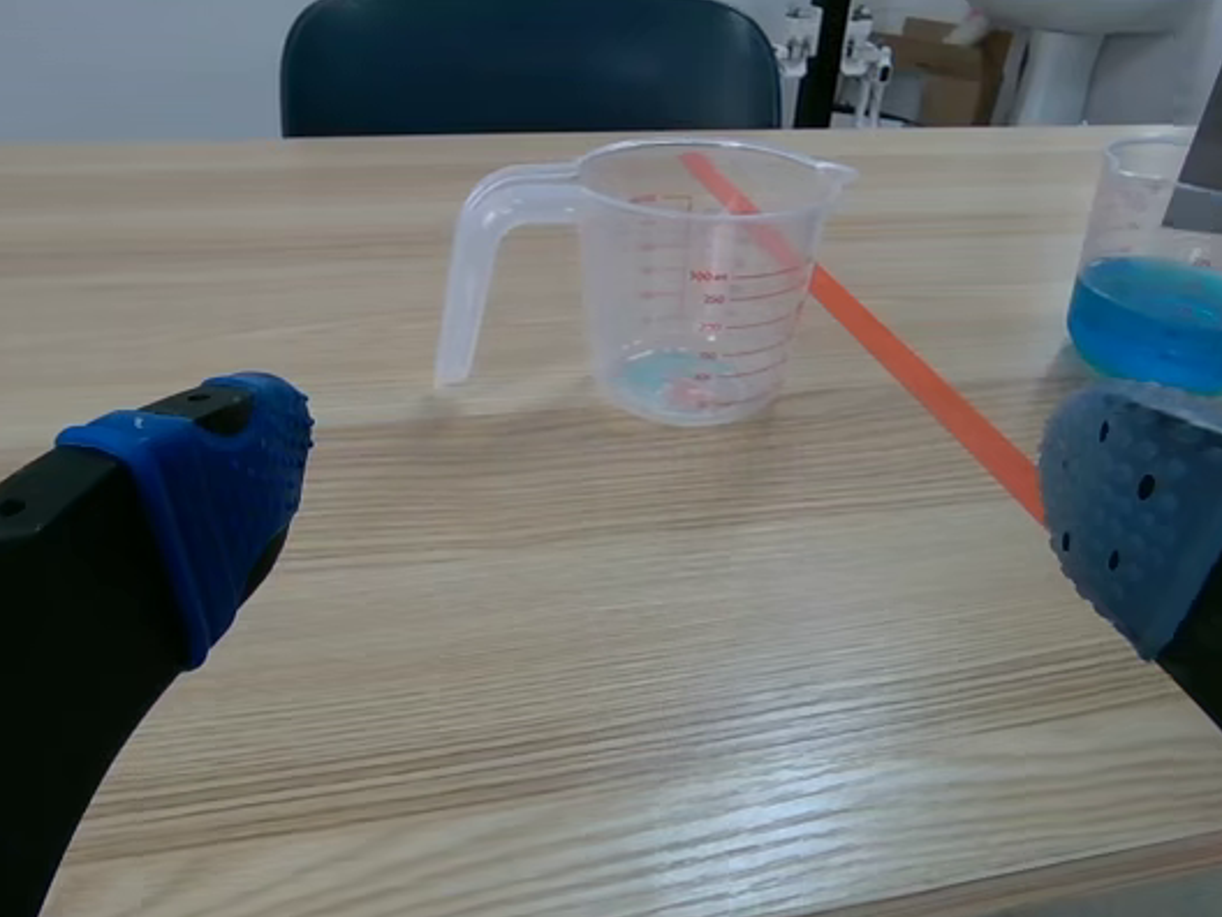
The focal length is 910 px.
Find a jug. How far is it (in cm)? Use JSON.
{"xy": [702, 230], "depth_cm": 27.8}
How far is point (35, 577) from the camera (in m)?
0.072
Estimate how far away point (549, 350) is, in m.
0.385
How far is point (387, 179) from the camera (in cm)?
57.0
